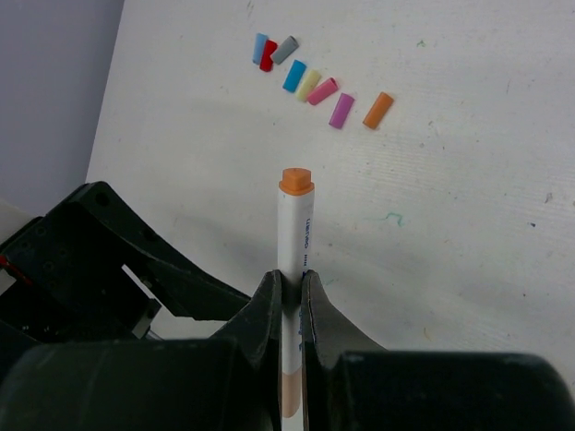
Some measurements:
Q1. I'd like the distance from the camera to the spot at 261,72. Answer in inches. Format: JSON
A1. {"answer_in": 15.8}

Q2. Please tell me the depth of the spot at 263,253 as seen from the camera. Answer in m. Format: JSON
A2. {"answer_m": 0.377}

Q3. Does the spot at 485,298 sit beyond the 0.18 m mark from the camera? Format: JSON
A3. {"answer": true}

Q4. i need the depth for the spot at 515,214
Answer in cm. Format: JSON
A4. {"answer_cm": 24.9}

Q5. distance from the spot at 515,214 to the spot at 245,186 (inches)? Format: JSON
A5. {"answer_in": 10.1}

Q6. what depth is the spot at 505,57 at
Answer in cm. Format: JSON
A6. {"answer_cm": 26.2}

